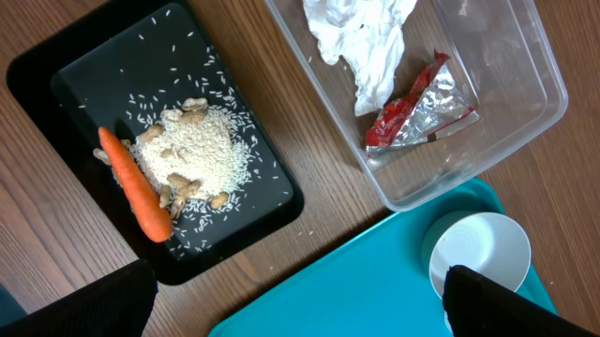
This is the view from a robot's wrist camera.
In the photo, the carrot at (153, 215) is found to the left of the gripper.
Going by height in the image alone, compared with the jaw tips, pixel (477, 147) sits higher.
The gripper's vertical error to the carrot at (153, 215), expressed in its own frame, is 11 cm down.
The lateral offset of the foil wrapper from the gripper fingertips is 13 cm right.
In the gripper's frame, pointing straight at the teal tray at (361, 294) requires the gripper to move down.
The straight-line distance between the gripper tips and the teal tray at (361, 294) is 33 cm.
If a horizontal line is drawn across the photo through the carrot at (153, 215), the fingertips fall below it.
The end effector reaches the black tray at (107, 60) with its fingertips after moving 20 cm left, 4 cm up and 26 cm forward.
